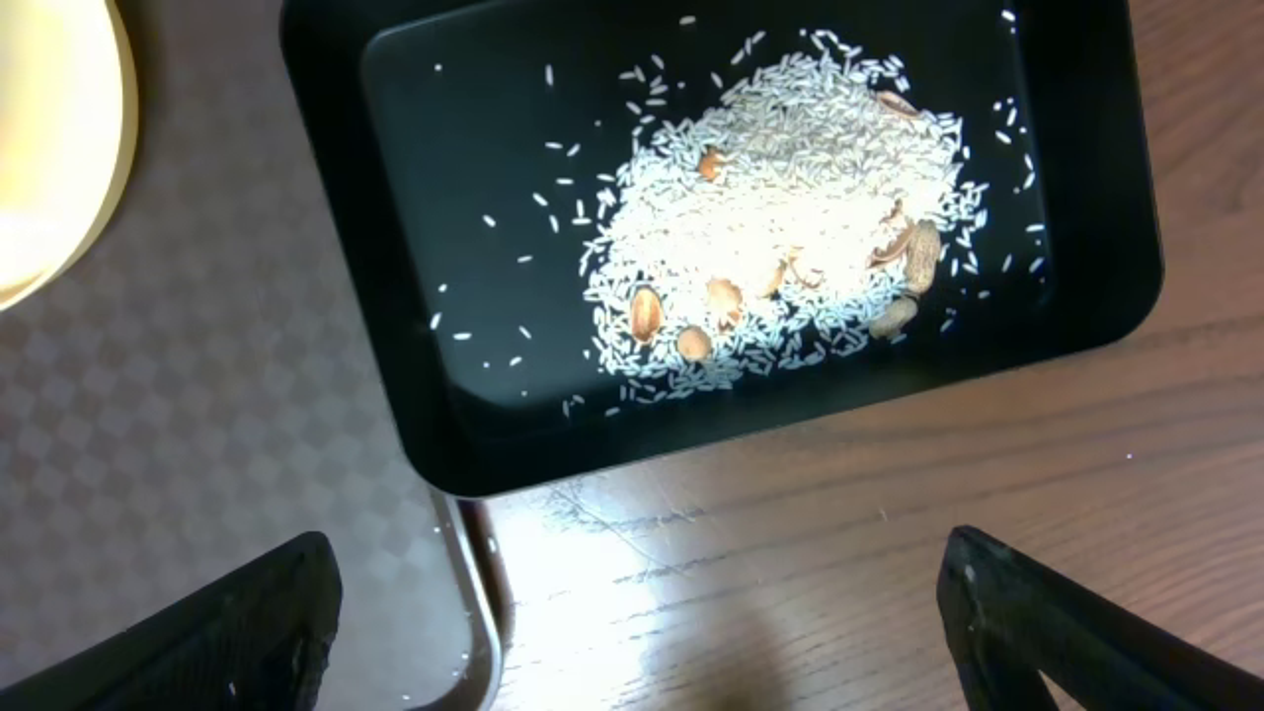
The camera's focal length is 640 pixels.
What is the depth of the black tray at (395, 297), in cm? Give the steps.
Physical size ≈ 28.3 cm
Edges: (344, 249), (1160, 249)
Apparent size = 1160 - 344 = 816 px
Distance from the camera = focal length × physical size / apparent size = 640 × 28.3 / 816 = 22.2 cm
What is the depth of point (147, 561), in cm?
27.1
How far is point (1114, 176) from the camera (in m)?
0.23
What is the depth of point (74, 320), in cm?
25.6
